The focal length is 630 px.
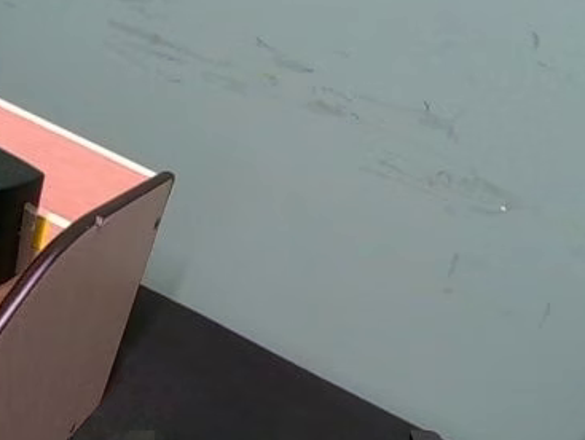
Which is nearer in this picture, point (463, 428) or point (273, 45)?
point (273, 45)

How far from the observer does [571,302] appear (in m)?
0.387

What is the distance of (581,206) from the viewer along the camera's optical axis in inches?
14.57

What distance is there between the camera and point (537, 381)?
40.5 centimetres

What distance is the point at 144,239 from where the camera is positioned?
27.3 cm

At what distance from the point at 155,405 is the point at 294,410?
3.52 inches

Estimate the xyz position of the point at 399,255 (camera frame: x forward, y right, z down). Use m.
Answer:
(0.403, 0.067, 0.023)

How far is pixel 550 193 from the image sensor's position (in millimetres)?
372

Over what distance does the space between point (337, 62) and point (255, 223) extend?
11.6 centimetres

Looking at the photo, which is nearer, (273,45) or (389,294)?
(273,45)

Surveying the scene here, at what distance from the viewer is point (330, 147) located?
39.4cm

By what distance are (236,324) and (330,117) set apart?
0.162 meters

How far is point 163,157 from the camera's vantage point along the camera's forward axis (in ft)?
1.390

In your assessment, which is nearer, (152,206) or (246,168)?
(152,206)

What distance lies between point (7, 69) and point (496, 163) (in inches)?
13.09

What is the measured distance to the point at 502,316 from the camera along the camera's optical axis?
399 mm

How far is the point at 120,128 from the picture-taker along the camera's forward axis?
42.5cm

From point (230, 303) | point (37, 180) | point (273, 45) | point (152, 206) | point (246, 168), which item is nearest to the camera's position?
point (37, 180)

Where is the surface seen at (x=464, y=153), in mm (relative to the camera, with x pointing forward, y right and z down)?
(377, 100, -38)

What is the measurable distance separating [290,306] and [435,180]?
130mm

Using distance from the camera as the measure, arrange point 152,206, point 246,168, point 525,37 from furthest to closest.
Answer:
point 246,168
point 525,37
point 152,206

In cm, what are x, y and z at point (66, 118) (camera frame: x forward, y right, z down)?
(43.3, -15.8, -7.1)

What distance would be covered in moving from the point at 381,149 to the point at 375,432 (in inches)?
6.99
